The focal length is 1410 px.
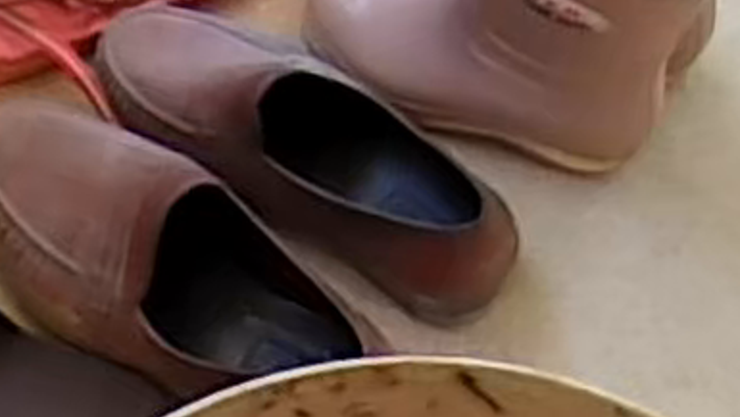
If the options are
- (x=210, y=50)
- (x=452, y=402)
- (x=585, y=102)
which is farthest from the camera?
(x=210, y=50)

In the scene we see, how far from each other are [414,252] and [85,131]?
18.6 cm

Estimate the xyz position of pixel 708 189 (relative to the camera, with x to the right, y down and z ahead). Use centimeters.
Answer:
(19.5, -1.1, 80.6)

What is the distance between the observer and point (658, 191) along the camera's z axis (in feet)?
2.642

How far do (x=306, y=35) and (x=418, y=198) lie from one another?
5.40 inches

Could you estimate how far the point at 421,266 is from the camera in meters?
0.755

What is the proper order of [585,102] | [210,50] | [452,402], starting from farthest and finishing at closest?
[210,50]
[585,102]
[452,402]

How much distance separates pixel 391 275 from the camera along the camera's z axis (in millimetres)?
762

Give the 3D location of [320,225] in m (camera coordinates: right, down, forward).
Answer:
(-0.027, 0.009, 0.759)

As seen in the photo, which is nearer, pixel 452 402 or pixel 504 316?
pixel 452 402

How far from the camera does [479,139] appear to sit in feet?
2.661

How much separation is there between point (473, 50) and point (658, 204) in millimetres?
142

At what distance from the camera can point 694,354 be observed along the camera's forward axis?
76.2 cm

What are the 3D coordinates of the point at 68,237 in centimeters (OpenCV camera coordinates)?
(-16.0, 1.5, 76.3)

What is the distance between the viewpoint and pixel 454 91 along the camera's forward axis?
0.784 meters

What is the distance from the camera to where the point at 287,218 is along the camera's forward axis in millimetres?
759

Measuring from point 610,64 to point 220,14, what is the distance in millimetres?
260

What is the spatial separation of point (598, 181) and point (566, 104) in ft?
0.232

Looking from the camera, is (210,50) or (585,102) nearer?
(585,102)

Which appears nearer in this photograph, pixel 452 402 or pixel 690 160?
pixel 452 402

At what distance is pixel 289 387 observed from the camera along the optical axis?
1.464 ft

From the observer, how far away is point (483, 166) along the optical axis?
2.630ft

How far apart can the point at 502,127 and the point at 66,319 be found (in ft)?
0.849
